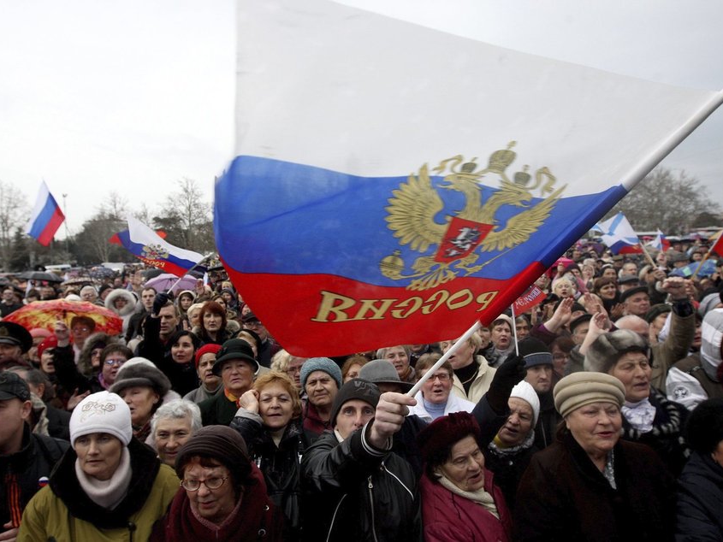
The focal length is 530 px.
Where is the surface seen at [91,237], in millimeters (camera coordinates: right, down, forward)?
(-35164, -4399, 67720)

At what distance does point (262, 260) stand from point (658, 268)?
898 cm

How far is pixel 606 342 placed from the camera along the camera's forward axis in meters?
3.36

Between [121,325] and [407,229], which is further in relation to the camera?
[121,325]

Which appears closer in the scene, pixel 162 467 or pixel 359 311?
pixel 359 311

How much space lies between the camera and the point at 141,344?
635 centimetres

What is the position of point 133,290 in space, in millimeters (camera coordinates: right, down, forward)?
(-7253, 610, 16570)

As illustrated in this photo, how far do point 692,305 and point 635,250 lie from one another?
452 inches

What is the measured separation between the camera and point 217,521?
2.47 metres

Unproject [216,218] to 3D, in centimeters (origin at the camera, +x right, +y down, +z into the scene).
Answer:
(-55, -20, 198)

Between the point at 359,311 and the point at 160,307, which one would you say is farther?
the point at 160,307

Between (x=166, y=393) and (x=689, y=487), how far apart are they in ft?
11.3

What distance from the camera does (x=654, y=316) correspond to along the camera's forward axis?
571cm

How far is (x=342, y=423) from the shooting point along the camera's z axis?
2.93 m

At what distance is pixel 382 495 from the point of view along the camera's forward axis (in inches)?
102

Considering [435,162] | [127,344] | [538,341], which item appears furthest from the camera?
[127,344]

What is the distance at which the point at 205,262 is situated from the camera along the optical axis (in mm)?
10845

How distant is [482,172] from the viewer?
7.27ft

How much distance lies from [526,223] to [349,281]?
2.64ft

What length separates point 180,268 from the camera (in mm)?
10790

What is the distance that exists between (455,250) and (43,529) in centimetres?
236

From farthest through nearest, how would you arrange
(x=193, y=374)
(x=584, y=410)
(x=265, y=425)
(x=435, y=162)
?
(x=193, y=374) → (x=265, y=425) → (x=584, y=410) → (x=435, y=162)

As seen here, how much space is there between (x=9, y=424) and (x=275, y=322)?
6.03 ft
